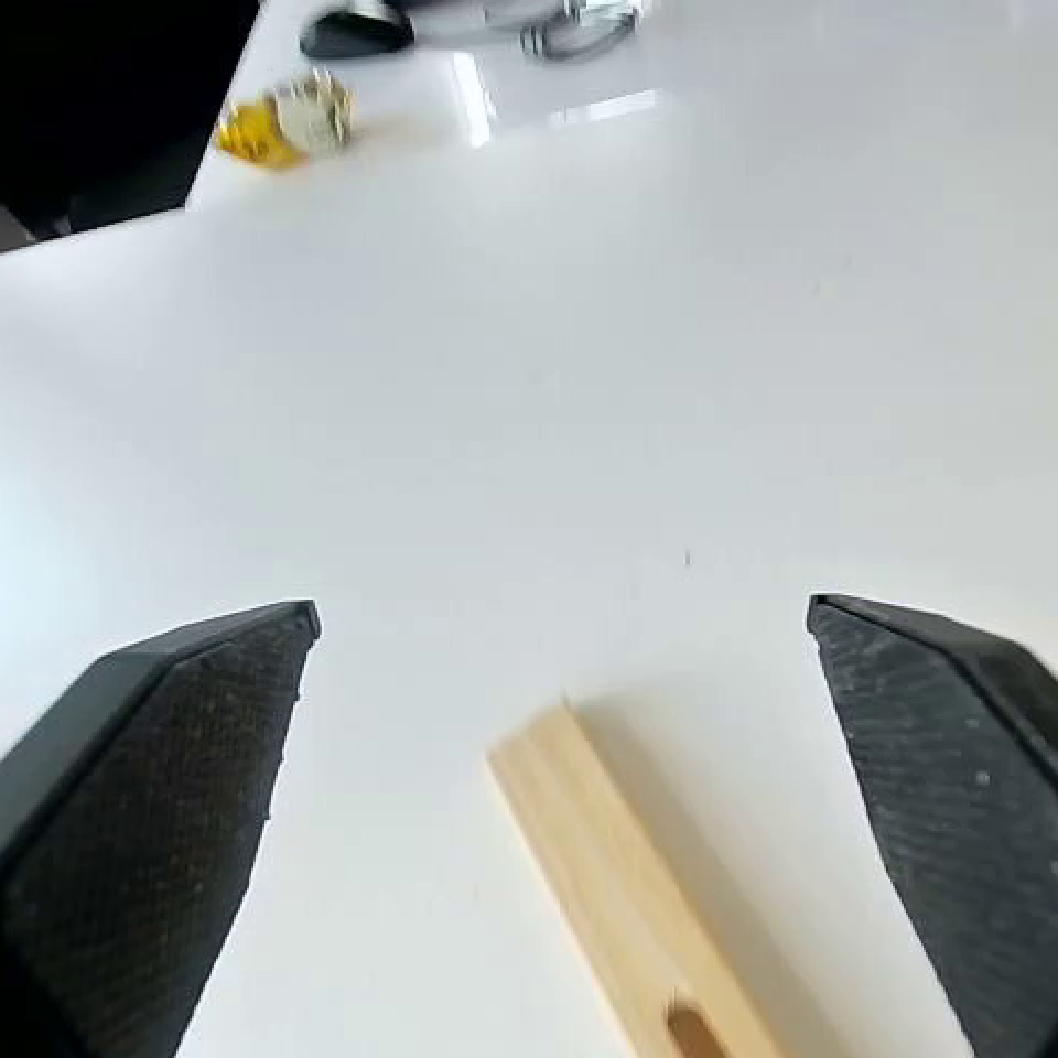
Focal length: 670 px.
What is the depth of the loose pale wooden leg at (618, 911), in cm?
19.5
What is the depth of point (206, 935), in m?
0.07
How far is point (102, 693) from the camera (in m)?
0.07
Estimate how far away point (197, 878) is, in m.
0.07
